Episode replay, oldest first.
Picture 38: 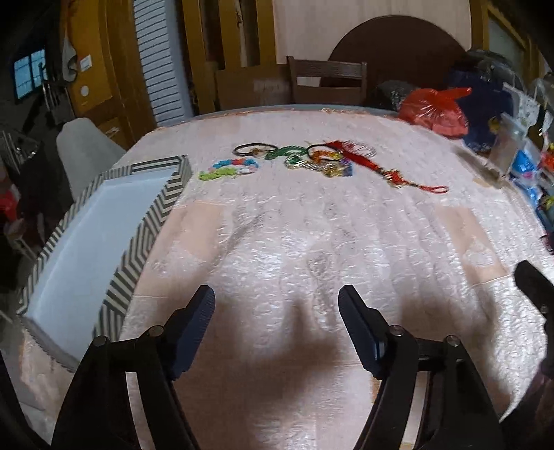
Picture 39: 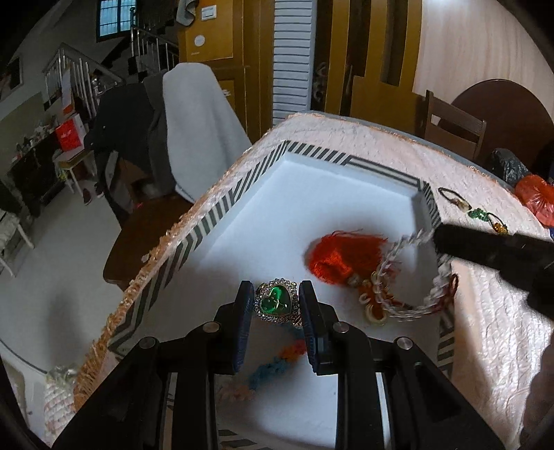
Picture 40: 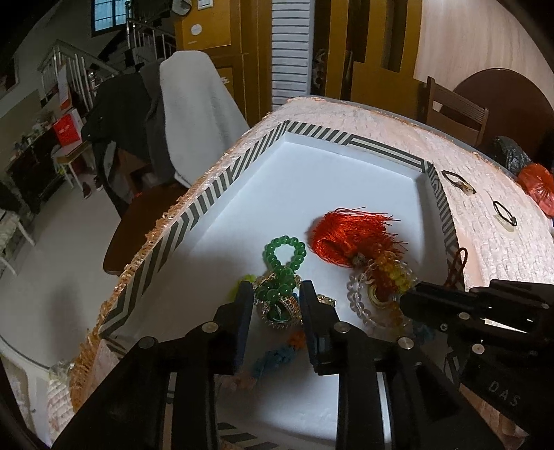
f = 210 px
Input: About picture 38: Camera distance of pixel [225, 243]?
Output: 22.0 cm
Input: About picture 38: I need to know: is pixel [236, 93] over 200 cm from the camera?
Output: no
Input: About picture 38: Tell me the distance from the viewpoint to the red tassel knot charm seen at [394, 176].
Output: 29.4 cm
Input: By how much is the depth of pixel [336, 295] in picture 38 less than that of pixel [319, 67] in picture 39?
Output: 69.0 cm
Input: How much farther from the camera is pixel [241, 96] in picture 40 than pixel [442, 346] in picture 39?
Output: 78.8 cm
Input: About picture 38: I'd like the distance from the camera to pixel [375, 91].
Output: 70.0 cm
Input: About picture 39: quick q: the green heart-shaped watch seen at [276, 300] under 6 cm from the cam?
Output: no
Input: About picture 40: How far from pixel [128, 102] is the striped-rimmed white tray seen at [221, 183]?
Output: 69.2 cm
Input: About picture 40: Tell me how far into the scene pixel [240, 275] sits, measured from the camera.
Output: 16.0 cm
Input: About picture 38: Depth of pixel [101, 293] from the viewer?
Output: 17.6 cm
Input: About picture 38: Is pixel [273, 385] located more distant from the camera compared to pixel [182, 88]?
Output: no
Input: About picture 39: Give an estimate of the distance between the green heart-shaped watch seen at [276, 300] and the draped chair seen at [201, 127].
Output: 69.7 cm
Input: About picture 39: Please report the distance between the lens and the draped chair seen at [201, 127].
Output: 63.0 cm
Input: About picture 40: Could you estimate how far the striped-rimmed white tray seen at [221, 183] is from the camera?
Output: 19.1 cm
